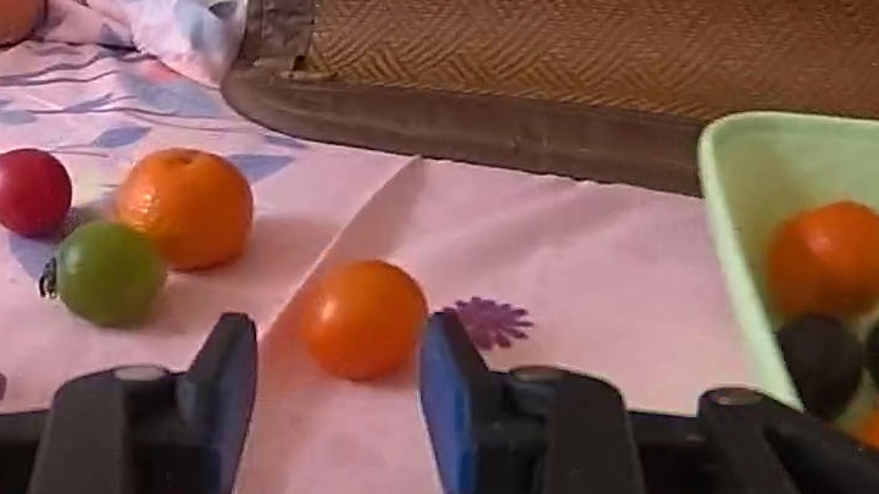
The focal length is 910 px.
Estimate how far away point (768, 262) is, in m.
0.241
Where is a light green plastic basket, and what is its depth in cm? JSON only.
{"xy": [771, 165], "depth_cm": 25.3}
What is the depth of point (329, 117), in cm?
38.5
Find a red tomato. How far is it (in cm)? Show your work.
Location: (26, 187)
Endpoints: (27, 149), (27, 237)
Size in the image = 237 − 149 = 88 px
True size ≈ 2.9 cm
Depth = focal length × true size / size in the image = 910 × 2.9 / 88 = 30.0 cm
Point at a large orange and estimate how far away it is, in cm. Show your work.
Location: (182, 198)
Endpoints: (141, 160), (240, 252)
Size in the image = √((240 − 141)² + (252 − 160)²) = 135 px
True size ≈ 4.1 cm
Depth = focal length × true size / size in the image = 910 × 4.1 / 135 = 27.6 cm
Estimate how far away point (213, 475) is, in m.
0.093
